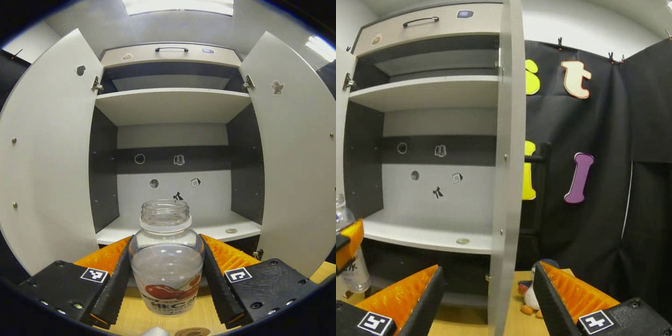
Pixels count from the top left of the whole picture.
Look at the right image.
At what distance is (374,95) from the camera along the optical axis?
1.503ft

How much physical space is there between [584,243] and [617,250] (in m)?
0.26

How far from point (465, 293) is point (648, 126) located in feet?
3.93

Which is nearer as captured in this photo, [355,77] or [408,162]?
[355,77]

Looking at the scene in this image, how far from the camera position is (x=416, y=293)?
0.09 m

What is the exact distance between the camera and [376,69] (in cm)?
55.0

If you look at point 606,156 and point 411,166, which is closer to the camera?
point 411,166

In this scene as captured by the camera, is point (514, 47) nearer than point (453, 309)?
Yes

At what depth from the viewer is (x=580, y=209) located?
1.03m

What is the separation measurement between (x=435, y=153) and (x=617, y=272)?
1243mm

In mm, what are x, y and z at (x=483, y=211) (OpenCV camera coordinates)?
(-66, 164, 671)

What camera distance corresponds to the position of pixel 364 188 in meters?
0.57

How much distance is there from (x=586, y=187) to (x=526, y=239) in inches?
17.36

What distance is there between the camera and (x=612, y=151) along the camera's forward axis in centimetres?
101.9

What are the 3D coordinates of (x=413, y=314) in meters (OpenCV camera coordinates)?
(-0.044, 0.081, 0.069)

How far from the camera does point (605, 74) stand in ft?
3.26

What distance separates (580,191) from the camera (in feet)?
3.36

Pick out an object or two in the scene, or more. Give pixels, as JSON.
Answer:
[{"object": "bottle", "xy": [340, 209]}, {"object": "small toy", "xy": [529, 295]}]
